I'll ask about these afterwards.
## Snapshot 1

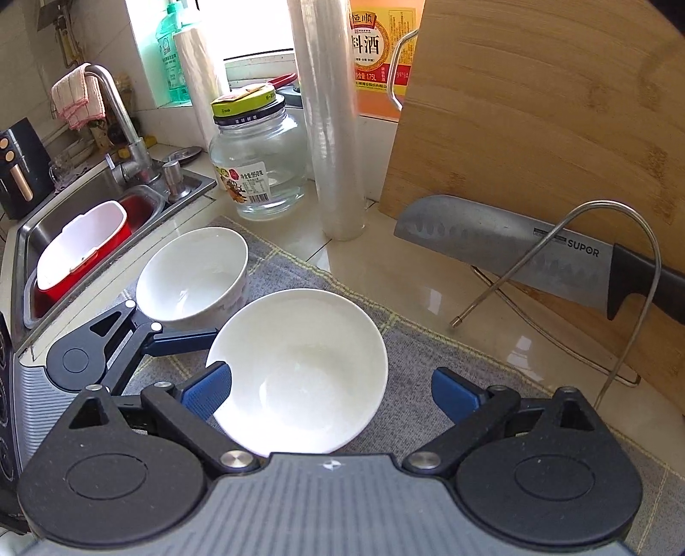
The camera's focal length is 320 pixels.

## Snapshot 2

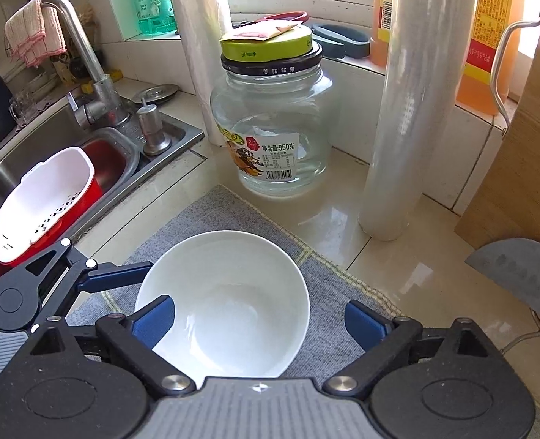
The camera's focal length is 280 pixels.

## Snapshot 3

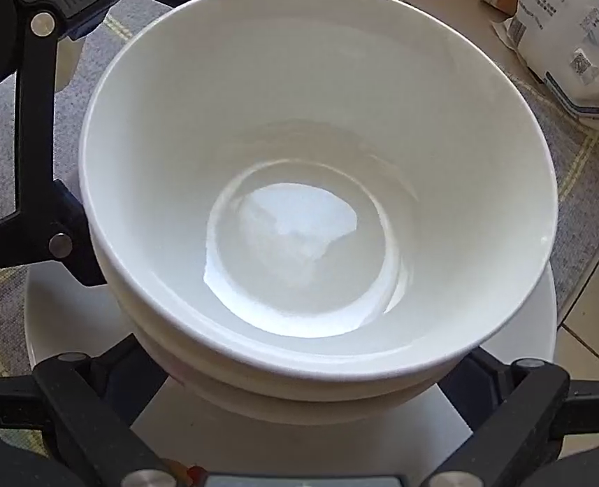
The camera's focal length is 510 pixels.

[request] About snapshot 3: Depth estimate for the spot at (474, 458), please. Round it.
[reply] The spot at (474, 458) sits about 0.06 meters away.
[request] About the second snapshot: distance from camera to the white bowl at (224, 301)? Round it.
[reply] Roughly 0.21 meters from the viewpoint.
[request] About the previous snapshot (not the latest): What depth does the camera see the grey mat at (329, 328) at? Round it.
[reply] Depth: 0.19 meters.
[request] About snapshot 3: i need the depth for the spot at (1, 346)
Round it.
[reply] Close to 0.19 meters.
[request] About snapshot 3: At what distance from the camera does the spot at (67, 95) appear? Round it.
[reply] About 0.26 meters from the camera.
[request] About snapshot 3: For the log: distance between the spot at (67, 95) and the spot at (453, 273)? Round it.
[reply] That's roughly 0.23 meters.
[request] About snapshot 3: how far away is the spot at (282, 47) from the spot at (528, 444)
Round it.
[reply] Estimated: 0.11 meters.
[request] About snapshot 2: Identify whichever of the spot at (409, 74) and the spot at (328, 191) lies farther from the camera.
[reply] The spot at (328, 191) is the more distant one.
